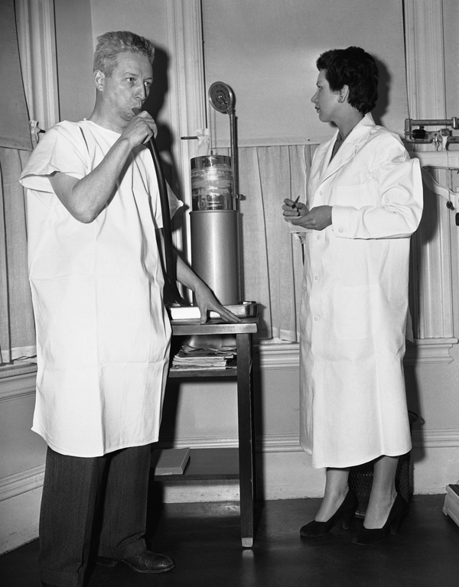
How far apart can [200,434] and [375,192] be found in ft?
4.44

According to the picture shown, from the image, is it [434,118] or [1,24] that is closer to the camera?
[1,24]

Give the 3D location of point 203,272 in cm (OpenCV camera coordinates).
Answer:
(-10, -8, 237)

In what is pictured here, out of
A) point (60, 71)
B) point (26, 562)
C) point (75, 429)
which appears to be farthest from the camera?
point (60, 71)

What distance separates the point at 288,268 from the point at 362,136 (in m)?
0.75

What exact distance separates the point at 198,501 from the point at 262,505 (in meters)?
0.29

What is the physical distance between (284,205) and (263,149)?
0.53 metres

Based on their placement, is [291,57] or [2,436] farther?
[291,57]

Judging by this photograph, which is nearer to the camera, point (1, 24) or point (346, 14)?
point (1, 24)

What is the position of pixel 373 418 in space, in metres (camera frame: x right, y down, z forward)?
(0.51, 0.44, 2.15)

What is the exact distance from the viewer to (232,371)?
7.39ft

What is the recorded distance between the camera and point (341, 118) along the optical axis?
233 centimetres

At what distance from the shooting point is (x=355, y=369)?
2143mm

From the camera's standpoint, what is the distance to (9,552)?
222 cm

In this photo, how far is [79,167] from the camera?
1.80 meters

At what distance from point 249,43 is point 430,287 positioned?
1.37m

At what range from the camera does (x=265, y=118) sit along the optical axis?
2.76 m

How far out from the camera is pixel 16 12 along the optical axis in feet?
7.80

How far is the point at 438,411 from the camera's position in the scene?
2787mm

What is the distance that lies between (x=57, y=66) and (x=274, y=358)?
1.56 metres

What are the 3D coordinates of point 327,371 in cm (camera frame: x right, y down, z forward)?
(35, 28, 220)

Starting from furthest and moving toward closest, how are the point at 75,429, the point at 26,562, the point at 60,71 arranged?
1. the point at 60,71
2. the point at 26,562
3. the point at 75,429

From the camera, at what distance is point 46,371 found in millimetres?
1825
